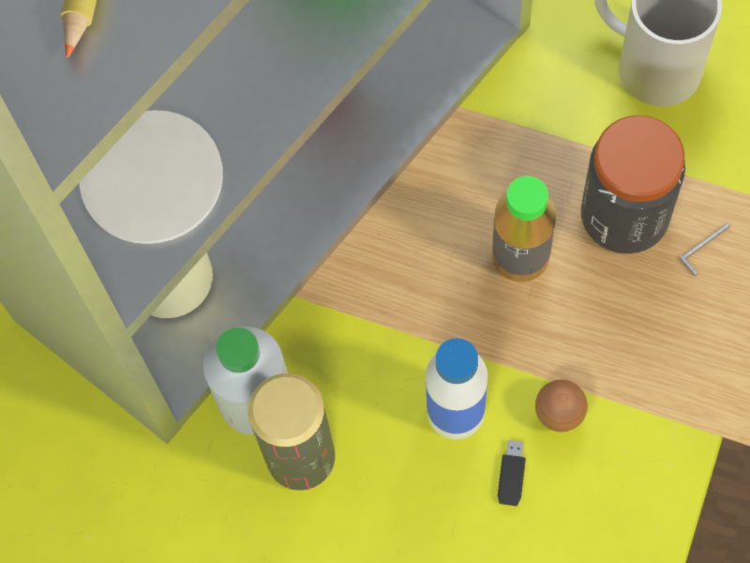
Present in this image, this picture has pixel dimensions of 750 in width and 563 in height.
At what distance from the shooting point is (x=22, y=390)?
1.311 metres

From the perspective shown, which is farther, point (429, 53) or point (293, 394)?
point (429, 53)

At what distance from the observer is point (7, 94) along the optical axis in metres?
0.898

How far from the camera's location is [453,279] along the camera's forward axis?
52.36 inches

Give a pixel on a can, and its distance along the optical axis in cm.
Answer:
(292, 431), 115.2 cm

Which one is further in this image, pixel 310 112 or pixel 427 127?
pixel 427 127

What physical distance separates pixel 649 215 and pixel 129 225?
39.9 centimetres

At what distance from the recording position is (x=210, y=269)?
4.280ft

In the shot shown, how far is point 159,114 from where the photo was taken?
1.128m

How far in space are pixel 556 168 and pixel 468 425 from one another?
0.240 metres

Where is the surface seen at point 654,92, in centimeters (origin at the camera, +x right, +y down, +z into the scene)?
(22.7, -15.3, 135.7)

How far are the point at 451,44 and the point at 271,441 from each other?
0.410 metres

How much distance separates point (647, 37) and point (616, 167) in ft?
0.400

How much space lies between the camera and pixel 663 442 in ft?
4.186

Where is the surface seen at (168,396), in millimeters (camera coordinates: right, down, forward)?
(-159, 89, 1289)

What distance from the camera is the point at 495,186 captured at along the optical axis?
135.7cm

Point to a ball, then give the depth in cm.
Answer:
(561,405), 124.9 cm

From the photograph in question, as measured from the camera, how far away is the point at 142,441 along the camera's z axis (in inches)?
50.89

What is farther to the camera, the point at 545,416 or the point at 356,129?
the point at 356,129
